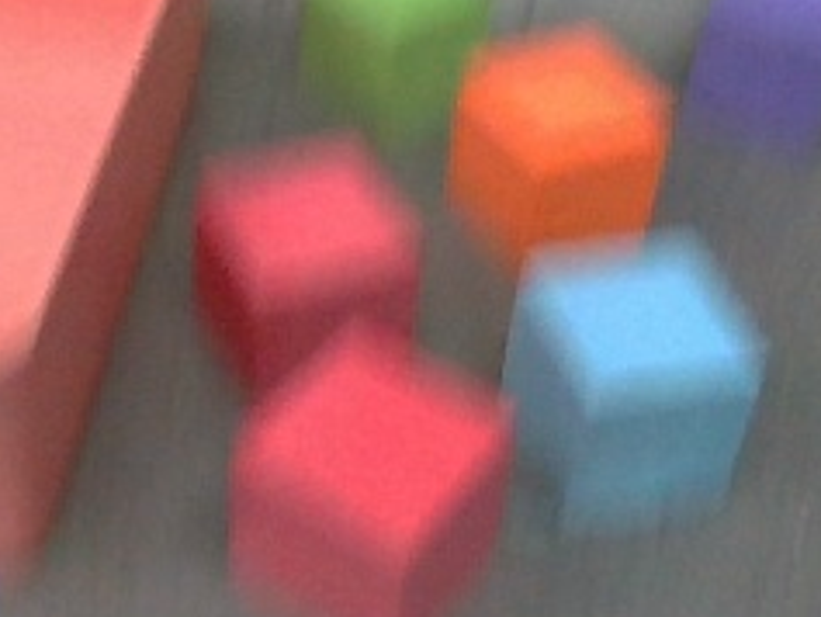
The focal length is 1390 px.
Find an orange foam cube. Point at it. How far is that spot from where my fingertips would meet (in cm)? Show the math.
Where the fingertips would meet: pixel (515, 566), depth ~ 10.2 cm
Orange foam cube: pixel (559, 154), depth ~ 50.9 cm
Ahead = object depth - fingertip depth = 50.9 - 10.2 = 40.7 cm
Right of the fingertips ~ 5.7 cm
Down from the fingertips ~ -7.7 cm
Straight-line distance = sqrt(ahead**2 + right**2 + down**2) = sqrt(40.7**2 + 5.7**2 + (-7.7)**2) = 41.8 cm
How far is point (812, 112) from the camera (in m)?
0.608
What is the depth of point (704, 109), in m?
0.636
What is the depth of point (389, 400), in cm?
40.1
